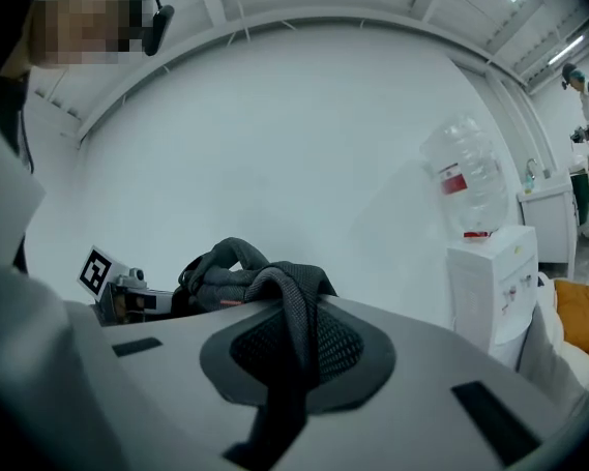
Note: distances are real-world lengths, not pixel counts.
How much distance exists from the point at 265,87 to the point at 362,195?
32.40 inches

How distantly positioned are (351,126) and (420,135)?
1.389 ft

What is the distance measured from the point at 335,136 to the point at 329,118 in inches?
4.42

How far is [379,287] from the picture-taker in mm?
635

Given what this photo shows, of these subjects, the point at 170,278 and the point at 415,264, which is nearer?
the point at 415,264

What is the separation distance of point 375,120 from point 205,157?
0.909 m

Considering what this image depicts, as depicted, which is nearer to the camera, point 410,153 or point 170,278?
point 410,153

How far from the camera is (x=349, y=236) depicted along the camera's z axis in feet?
2.114

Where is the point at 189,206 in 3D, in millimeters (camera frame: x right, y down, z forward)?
(-521, -134, 694)

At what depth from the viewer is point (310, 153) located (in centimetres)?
65.3

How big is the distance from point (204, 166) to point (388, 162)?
917 mm

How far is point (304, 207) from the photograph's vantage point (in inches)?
25.84

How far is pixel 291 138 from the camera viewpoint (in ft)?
2.161

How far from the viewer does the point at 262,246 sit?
66.9cm

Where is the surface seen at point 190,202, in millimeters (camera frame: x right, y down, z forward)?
(-517, -155, 694)

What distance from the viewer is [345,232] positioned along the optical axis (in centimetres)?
64.5

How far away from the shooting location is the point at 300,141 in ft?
2.152

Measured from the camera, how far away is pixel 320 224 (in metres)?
0.652

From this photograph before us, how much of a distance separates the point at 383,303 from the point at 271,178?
767 mm

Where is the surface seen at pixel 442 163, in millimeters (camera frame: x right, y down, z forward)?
(589, -277, 431)
